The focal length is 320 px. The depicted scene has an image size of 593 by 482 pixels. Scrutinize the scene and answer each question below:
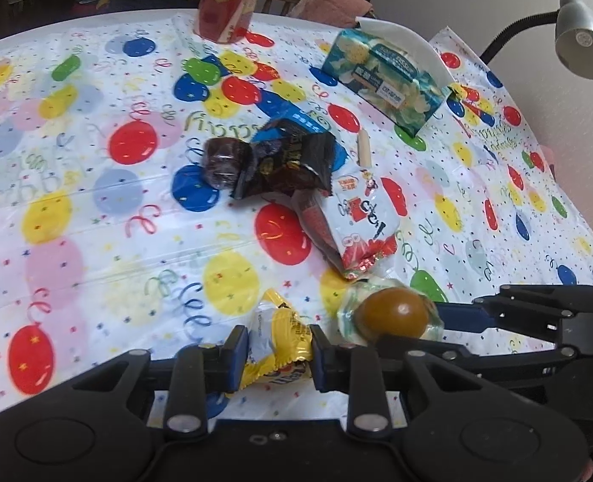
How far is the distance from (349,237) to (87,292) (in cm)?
18.3

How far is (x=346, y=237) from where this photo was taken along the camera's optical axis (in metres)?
0.228

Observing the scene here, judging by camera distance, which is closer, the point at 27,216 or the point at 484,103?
the point at 27,216

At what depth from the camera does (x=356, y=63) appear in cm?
36.1

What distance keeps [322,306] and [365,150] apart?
0.595 ft

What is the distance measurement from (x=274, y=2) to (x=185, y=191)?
30.31 inches

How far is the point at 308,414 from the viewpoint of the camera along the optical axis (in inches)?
7.05

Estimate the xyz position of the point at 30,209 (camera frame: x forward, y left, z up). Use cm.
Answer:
(17.0, 19.3, 2.7)

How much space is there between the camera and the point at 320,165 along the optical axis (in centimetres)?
21.3

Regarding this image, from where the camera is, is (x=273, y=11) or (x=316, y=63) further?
(x=273, y=11)

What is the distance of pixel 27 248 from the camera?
0.158 meters

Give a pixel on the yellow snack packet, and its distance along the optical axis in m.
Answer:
(282,343), 0.131 m

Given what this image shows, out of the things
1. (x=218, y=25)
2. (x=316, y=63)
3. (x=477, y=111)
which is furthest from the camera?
(x=477, y=111)

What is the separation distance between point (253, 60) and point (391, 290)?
0.330 metres

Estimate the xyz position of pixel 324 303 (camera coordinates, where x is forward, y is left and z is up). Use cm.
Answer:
(22.3, -2.0, -4.5)

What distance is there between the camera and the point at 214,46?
346mm

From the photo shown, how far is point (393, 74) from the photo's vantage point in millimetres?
344

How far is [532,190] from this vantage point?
0.480 m

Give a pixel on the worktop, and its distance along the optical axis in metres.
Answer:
[116,232], 0.189 metres
